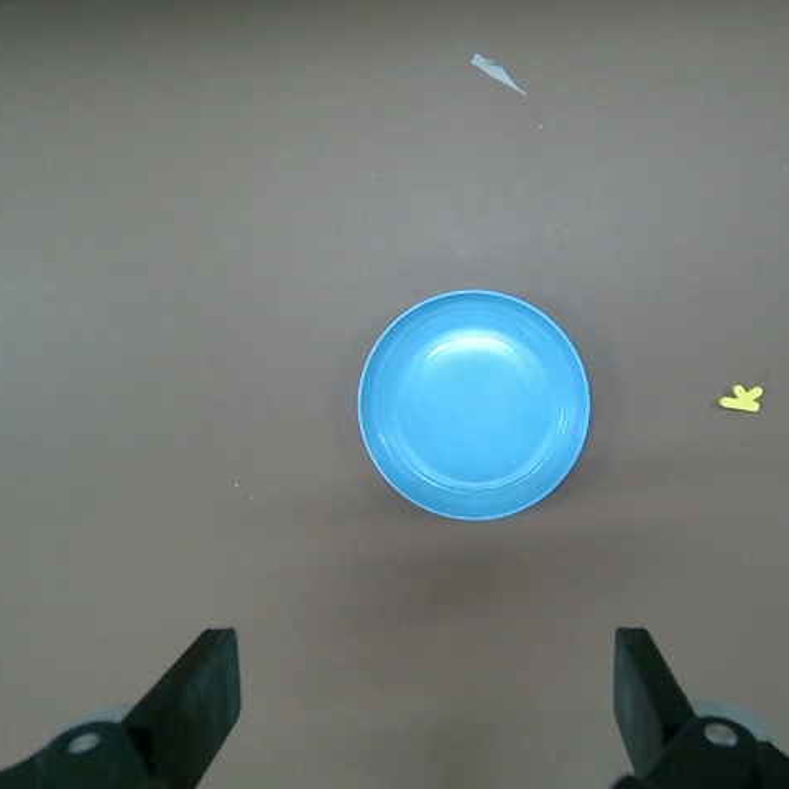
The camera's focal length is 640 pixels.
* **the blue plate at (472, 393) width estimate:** 19.6 cm
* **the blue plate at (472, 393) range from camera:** 55.9 cm
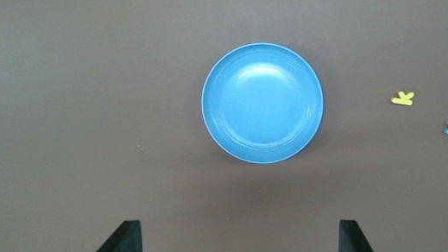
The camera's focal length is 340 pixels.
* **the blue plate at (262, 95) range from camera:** 55.9 cm
